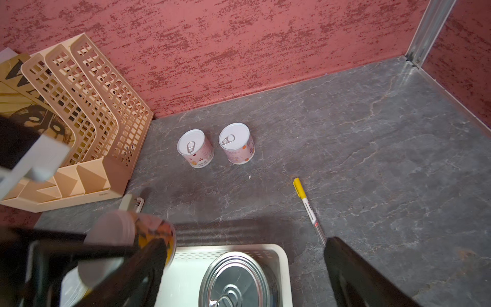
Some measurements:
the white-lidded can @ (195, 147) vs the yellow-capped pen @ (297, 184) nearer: the yellow-capped pen
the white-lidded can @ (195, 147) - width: 9.6 cm
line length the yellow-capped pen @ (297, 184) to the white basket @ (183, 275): 27.4 cm
